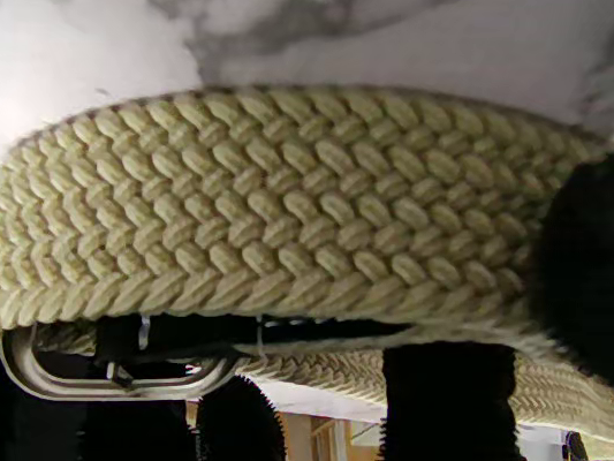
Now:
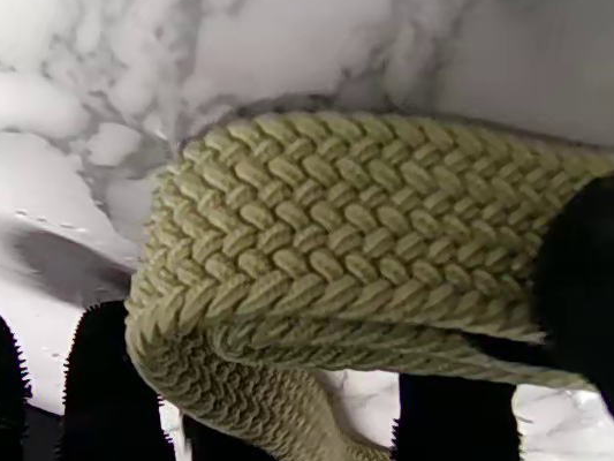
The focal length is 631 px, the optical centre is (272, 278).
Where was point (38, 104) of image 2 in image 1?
out of view
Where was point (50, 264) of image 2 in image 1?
hidden
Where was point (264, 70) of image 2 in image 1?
out of view
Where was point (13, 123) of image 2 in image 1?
out of view
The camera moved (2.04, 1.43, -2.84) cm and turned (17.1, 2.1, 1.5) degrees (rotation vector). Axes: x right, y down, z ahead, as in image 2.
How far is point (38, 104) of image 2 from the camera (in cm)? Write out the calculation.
Match in image 1: out of view, so can't triangulate
Depth by eye ≈ 10.1 cm
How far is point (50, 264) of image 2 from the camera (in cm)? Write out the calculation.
Match in image 1: hidden, so can't triangulate
Depth by eye ≈ 13.8 cm
